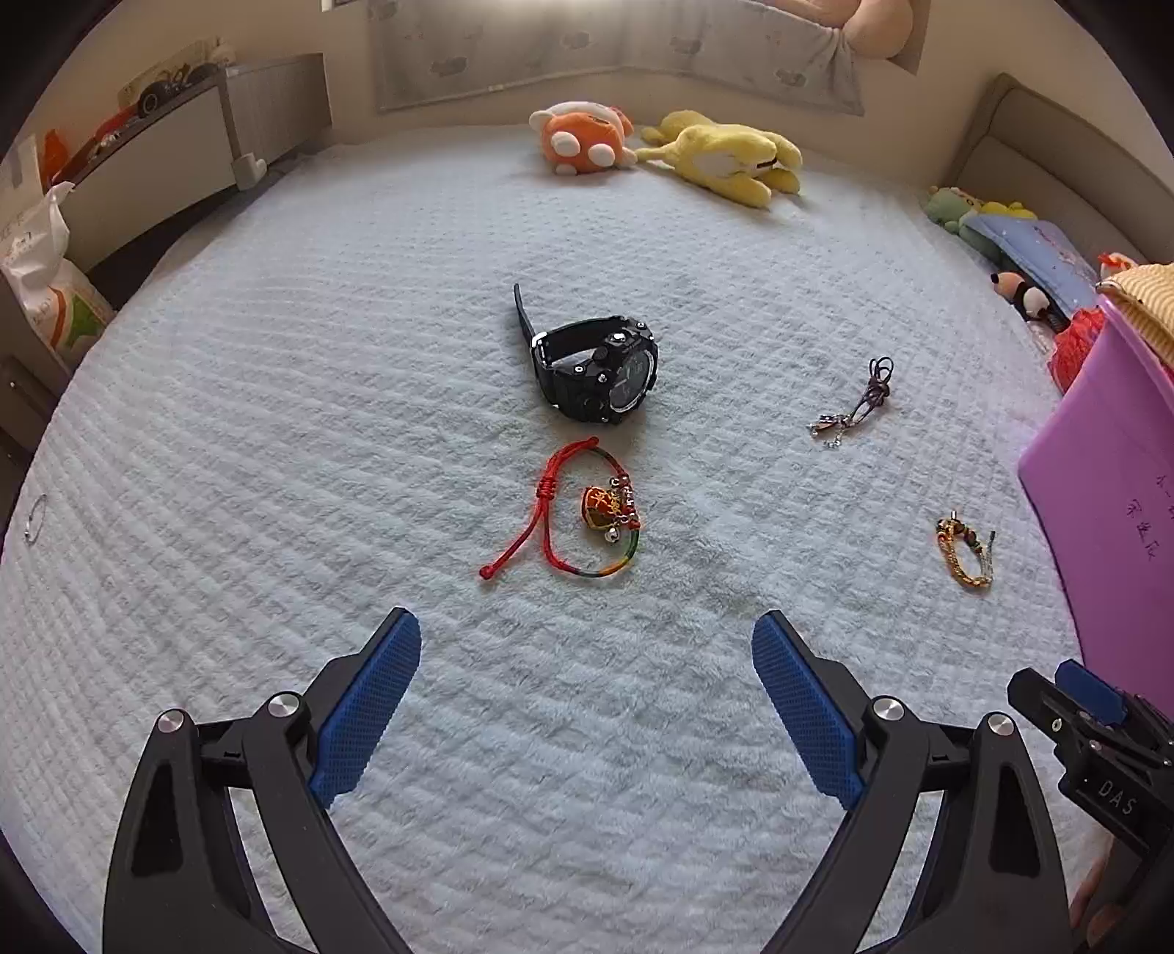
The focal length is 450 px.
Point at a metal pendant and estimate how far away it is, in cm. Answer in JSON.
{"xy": [855, 404], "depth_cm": 27.9}
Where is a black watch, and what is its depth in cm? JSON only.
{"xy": [596, 364], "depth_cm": 22.5}
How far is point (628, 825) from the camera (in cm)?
14.0
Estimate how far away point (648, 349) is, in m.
0.237
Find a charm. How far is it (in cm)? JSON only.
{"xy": [584, 511], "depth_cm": 20.9}
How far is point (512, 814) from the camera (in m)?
0.140
